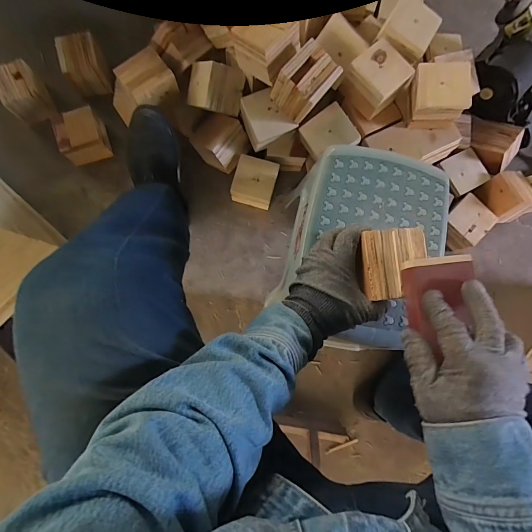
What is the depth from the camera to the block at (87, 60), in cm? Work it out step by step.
Opposite edges: (70, 34), (100, 95)
Physical size parallel to the image plane: about 16.8 cm
Size in pixels = sqrt((100 - 70)^2 + (95 - 34)^2) = 68 px
Focal length: about 330 px
Depth = focal length * physical size / size in pixels = 330 * 16.8 / 68 = 81.5 cm
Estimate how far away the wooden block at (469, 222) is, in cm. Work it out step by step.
Opposite edges: (486, 206), (447, 247)
Physical size parallel to the image plane: about 13.7 cm
Size in pixels = sqrt((486 - 447)^2 + (247 - 206)^2) = 57 px
Depth = focal length * physical size / size in pixels = 330 * 13.7 / 57 = 79.3 cm
